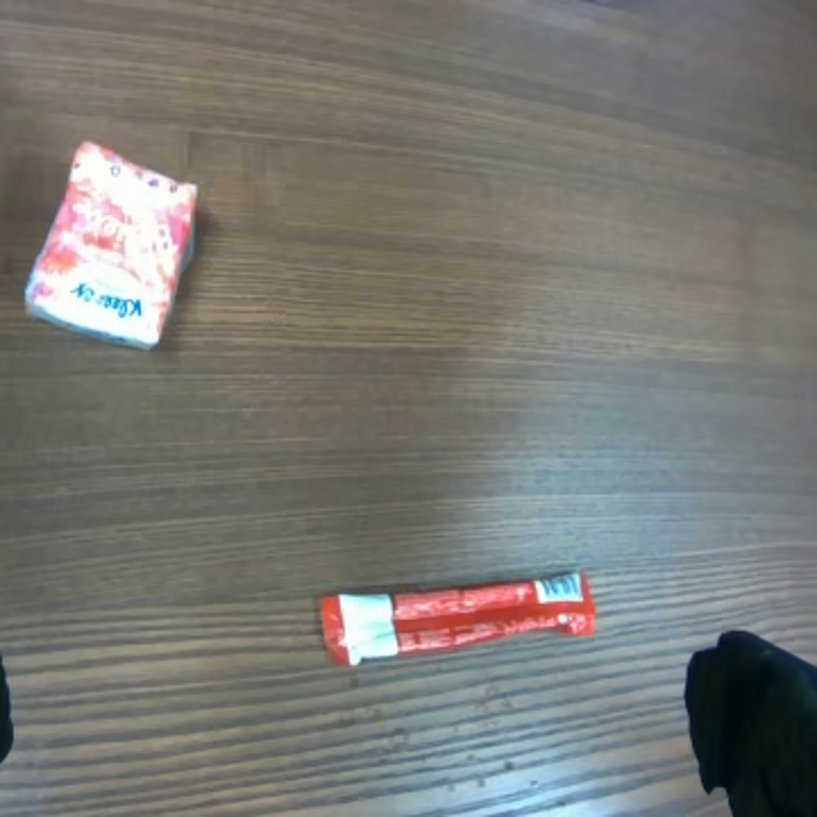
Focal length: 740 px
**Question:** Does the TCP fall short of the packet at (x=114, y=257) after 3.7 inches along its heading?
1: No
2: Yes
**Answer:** 2

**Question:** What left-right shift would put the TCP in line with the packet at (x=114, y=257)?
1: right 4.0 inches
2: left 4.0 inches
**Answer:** 2

